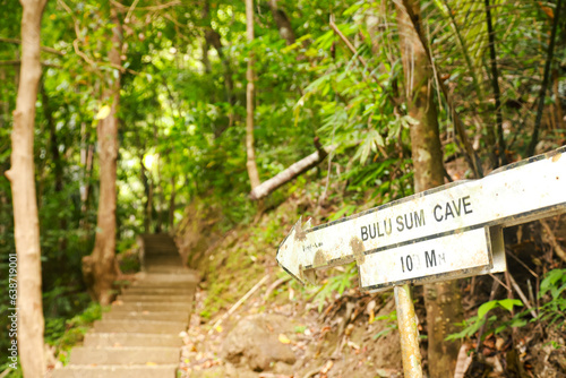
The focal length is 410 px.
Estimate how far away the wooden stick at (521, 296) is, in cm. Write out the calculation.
Opposite edges: (506, 272), (536, 316)
Physical size ≈ 39.8 cm
Size in the image = √((536 − 506)² + (316 − 272)²) = 53 px
Depth = focal length × physical size / size in the image = 410 × 39.8 / 53 = 307.9 cm
